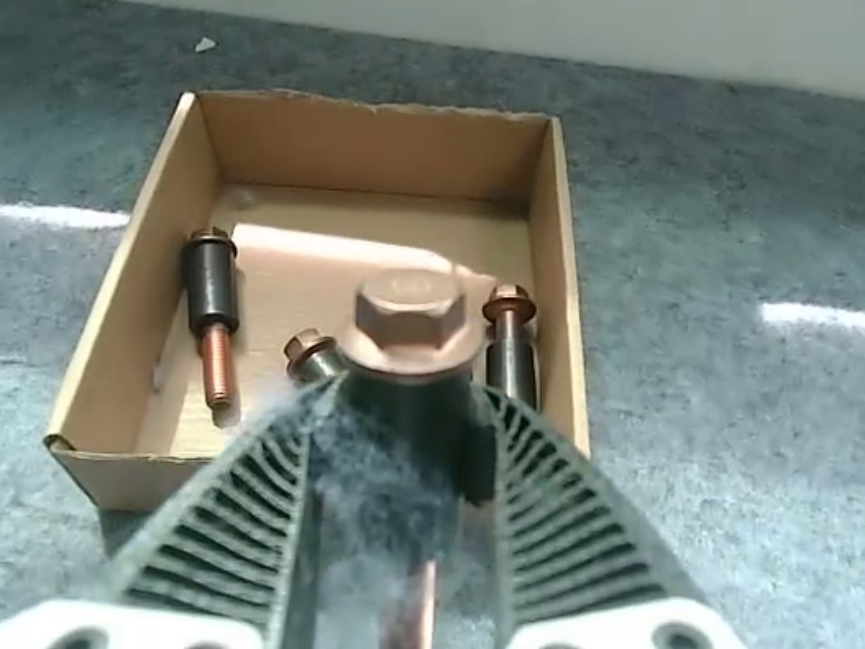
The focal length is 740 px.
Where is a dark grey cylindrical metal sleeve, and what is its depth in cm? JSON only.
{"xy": [209, 255], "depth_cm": 28.3}
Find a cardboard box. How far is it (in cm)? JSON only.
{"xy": [329, 189], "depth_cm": 33.4}
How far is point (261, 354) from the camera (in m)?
0.28
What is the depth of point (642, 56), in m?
0.41
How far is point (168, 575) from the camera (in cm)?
8.1
